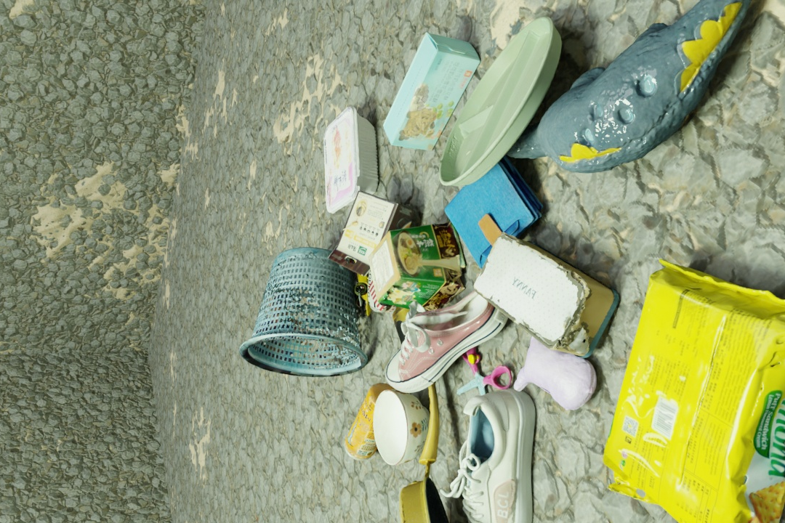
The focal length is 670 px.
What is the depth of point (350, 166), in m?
1.208
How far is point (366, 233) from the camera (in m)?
1.050
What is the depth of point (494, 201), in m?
0.839
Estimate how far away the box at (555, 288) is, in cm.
76.7
